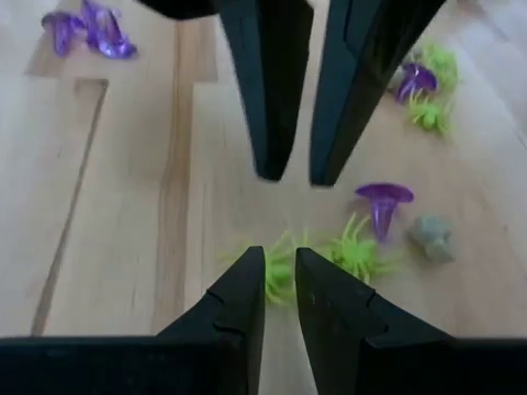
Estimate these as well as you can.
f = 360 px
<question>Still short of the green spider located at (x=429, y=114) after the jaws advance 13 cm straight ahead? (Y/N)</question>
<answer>N</answer>
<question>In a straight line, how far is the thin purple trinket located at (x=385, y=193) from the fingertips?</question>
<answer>6.3 cm</answer>
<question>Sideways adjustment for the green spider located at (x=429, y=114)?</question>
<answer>right: 8.4 cm</answer>
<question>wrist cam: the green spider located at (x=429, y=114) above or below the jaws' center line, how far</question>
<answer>up: 3.5 cm</answer>
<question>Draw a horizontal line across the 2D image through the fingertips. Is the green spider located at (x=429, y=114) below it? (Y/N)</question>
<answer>N</answer>
